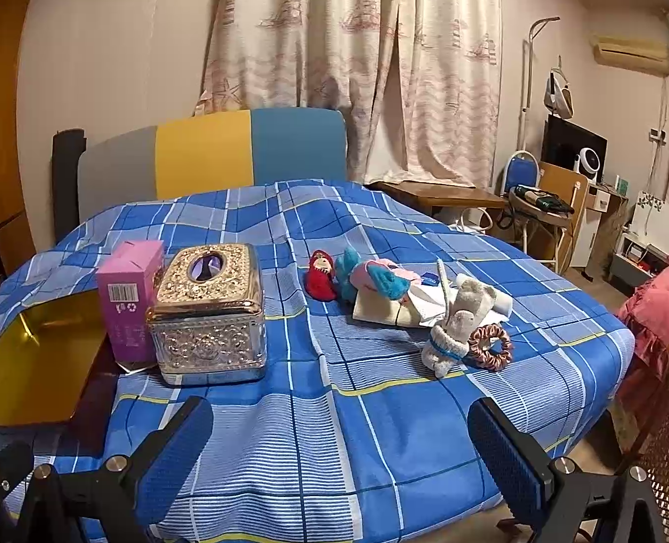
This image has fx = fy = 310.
Say the depth of the red plush located at (321,275). Measure in centimeters. Tell me briefly.
48.4 centimetres.
If you stretched a string from the red plush located at (321,275) straight to the blue checked tablecloth located at (392,422), how long would it be (centimeters)? Tell me briefly.
Approximately 27.1 centimetres.
The white bunny plush located at (457,328): less than 10 centimetres from camera?
no
So how far is the brown scrunchie located at (491,346) from the point at (529,240) (centimeters)? Answer in a sentence.
My estimate is 201.7 centimetres.
Say how far the blue-and-pink plush located at (377,278) is from the white bunny plush located at (457,328). Measure in centimeters. Tell me briefly.
Straight line: 12.2 centimetres.
What's the distance from my viewpoint to the blue-and-pink plush located at (377,278) (centimeters)? Answer in a sentence.
It's 38.3 centimetres away.
Compared with the brown scrunchie located at (491,346), is the point at (203,113) farther from the camera?
yes
i need the depth for the blue checked tablecloth located at (392,422)
Measure in centimeters. Tell me briefly.
About 26.3 centimetres.
